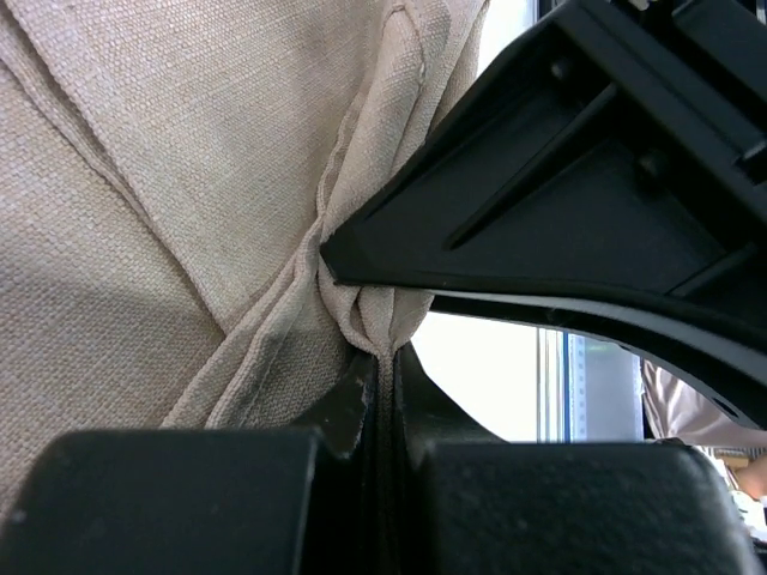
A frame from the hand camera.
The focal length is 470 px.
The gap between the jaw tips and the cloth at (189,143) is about 8.1 cm.
